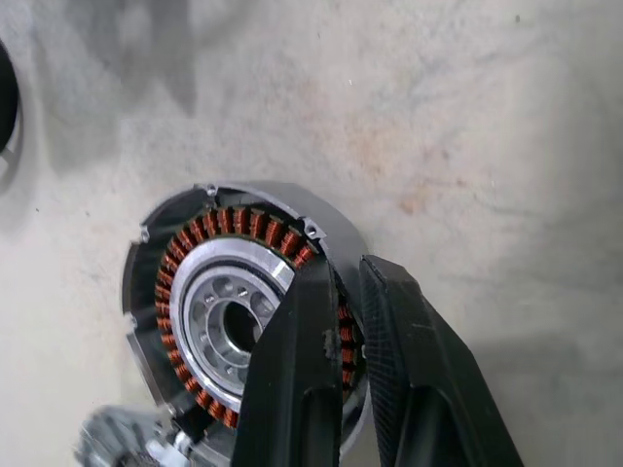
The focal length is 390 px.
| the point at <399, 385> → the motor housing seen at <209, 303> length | 0.08 m |
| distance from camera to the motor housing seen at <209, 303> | 0.13 m |
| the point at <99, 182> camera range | 0.17 m |
